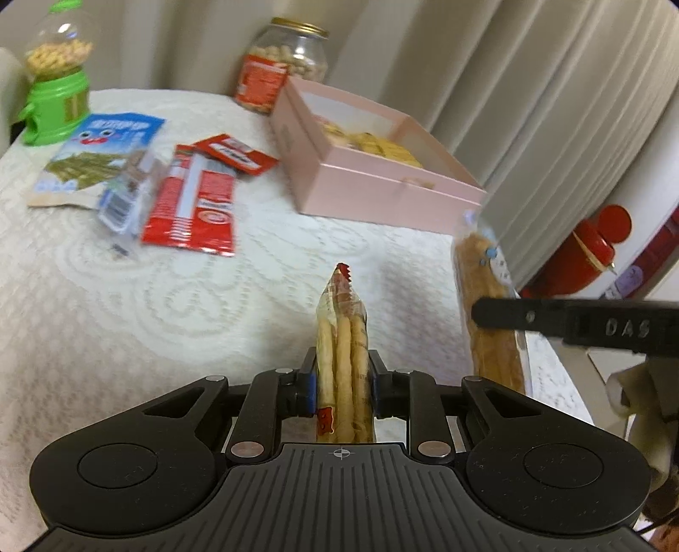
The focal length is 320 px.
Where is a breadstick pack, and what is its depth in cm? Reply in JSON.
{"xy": [343, 392], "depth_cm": 11.0}
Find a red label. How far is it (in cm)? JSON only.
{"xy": [262, 77], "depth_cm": 35.0}
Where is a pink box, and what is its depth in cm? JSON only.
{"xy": [333, 181], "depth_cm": 24.9}
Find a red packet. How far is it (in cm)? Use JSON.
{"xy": [229, 150], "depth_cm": 27.1}
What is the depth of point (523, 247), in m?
0.97
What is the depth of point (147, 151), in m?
0.20
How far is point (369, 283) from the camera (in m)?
0.24
